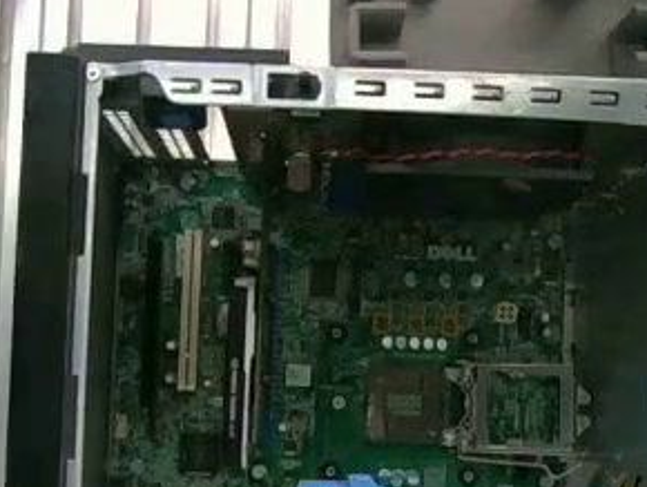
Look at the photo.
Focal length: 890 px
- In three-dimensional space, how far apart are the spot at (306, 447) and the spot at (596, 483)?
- 162 mm
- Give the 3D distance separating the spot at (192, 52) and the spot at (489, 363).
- 225 mm
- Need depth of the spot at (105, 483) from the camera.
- 452 mm
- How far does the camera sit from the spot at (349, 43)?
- 483 mm
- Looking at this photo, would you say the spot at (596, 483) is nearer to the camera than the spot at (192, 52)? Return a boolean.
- False
